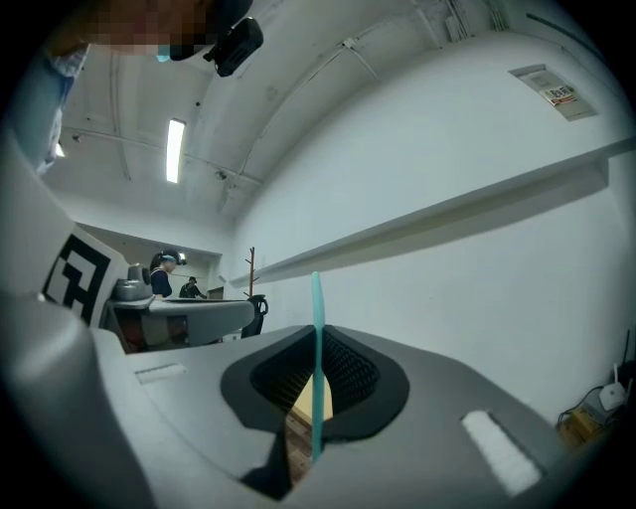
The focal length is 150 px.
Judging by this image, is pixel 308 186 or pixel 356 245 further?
pixel 308 186

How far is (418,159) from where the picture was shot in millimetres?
626

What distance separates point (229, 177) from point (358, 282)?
2.822 meters

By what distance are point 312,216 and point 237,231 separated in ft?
8.354

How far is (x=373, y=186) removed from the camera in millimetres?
813

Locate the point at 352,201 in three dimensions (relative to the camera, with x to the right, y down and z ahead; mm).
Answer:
(208, -316, 906)

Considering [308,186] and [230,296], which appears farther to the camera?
[230,296]

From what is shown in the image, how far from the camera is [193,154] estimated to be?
180.7cm

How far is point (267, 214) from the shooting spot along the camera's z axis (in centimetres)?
187.6

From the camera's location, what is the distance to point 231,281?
277.2 centimetres

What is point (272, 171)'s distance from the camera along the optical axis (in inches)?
84.56

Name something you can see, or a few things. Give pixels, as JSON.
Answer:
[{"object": "straw", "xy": [318, 359]}]

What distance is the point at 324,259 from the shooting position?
119.9 cm

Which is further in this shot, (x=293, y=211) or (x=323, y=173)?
(x=293, y=211)

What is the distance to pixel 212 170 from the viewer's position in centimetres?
217.8

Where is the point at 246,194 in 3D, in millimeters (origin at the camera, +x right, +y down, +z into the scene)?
(-1418, -1123, 2678)

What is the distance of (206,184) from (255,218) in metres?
1.570

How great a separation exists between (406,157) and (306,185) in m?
0.897
